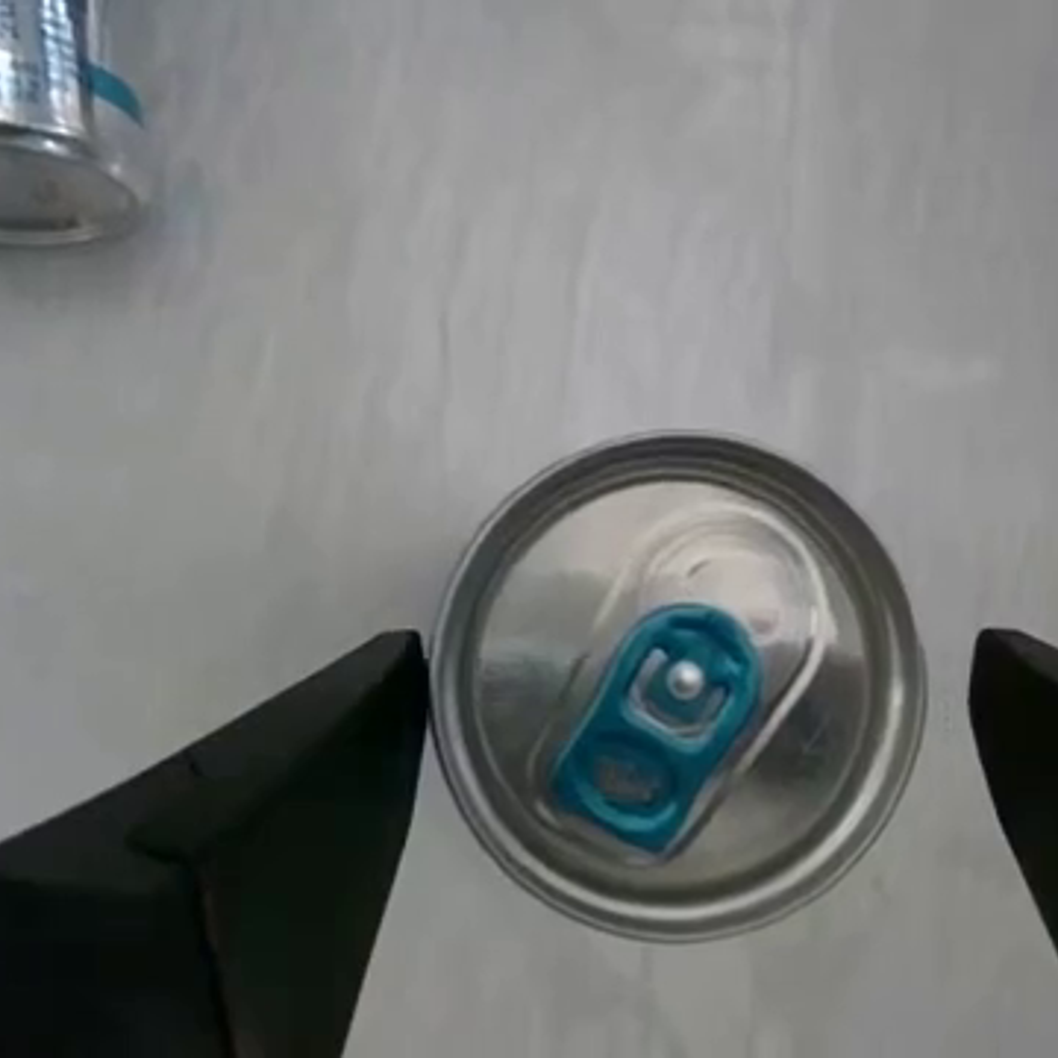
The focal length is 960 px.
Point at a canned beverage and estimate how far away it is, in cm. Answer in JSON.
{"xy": [680, 662], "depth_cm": 9.7}
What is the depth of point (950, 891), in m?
0.237
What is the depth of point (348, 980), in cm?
8.5
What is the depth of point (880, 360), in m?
0.248
